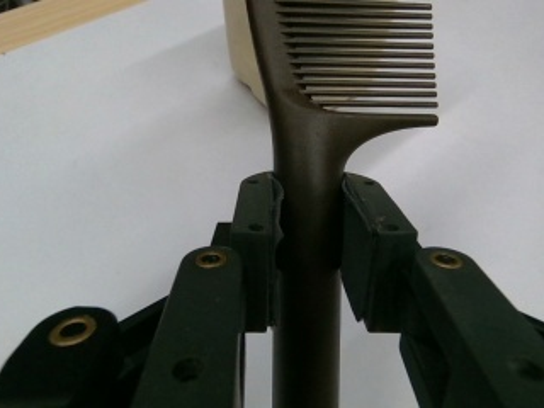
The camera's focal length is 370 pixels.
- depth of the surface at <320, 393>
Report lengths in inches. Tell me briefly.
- The surface at <320, 393> lies at roughly 3.8 inches from the camera.
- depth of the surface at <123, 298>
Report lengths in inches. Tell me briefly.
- The surface at <123, 298> lies at roughly 7.1 inches from the camera.
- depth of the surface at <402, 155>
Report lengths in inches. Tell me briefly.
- The surface at <402, 155> lies at roughly 8.9 inches from the camera.
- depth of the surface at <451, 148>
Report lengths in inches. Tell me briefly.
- The surface at <451, 148> lies at roughly 9.1 inches from the camera.
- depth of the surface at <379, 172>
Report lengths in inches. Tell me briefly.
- The surface at <379, 172> lies at roughly 8.7 inches from the camera.
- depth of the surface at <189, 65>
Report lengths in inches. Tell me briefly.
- The surface at <189, 65> lies at roughly 10.9 inches from the camera.
